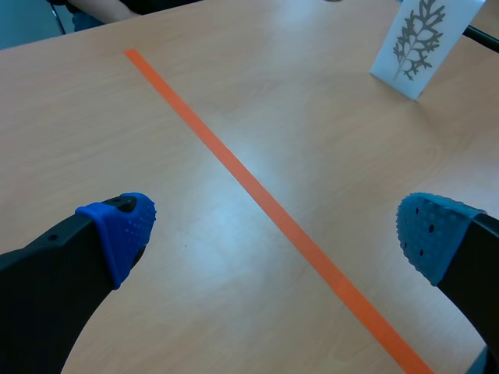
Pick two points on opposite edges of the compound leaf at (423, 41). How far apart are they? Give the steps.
Real size: about 5.5 cm
Edge pixels: (401, 34), (438, 46)
Size in pixels = sqrt((438 - 401)^2 + (46 - 34)^2) = 39 px
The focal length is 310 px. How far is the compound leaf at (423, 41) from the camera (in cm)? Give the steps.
Distance = focal length * real size / size in pixels = 310 * 5.5 / 39 = 43.7 cm
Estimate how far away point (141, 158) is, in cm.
37.3
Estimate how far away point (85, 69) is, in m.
0.46
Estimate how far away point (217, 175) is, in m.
0.37
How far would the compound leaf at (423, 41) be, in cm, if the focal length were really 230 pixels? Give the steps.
Distance = focal length * real size / size in pixels = 230 * 5.5 / 39 = 32.4 cm
